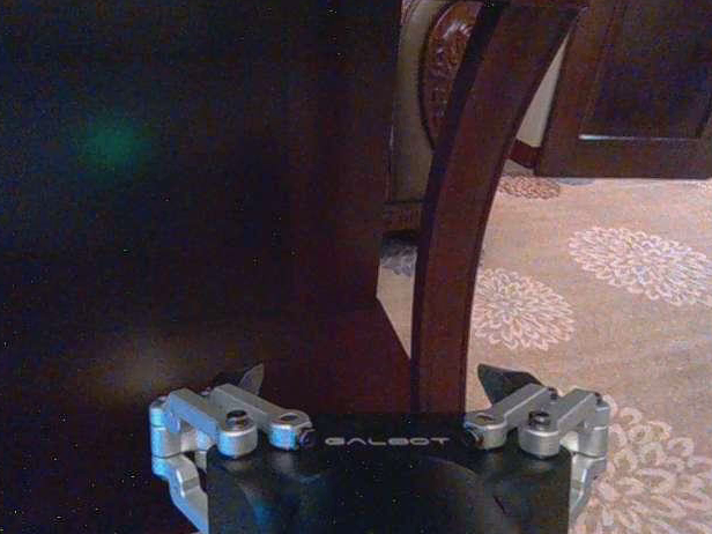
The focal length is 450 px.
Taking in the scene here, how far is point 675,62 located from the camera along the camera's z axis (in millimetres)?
1711

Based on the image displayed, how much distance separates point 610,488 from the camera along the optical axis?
69.9 centimetres

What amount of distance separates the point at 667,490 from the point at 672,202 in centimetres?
137.2

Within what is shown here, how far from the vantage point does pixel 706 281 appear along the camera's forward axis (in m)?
1.25

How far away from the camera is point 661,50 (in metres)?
1.68

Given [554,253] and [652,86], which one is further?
[652,86]

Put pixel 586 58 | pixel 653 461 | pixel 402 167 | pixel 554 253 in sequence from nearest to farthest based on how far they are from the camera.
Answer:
pixel 653 461, pixel 402 167, pixel 554 253, pixel 586 58

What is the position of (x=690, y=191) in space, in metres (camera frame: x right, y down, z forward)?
(1.356, -0.307, 1.839)

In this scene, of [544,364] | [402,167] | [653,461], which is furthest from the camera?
[402,167]

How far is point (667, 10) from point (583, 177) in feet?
2.05

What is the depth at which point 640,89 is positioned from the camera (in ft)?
5.75

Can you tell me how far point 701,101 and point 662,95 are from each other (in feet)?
0.55

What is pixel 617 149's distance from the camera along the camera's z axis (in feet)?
6.09

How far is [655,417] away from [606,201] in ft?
3.57

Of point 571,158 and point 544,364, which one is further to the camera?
point 571,158

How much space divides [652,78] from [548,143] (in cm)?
42.9

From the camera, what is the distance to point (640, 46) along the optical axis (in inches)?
65.70

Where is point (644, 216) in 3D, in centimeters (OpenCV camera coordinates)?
(101.7, -17.8, 159.9)

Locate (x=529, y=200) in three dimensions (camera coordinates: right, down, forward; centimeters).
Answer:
(64.4, -24.7, 168.2)

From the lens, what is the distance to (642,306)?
1128mm

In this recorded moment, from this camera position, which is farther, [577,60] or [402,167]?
[577,60]

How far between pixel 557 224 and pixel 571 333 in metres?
0.60

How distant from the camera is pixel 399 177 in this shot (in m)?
1.14
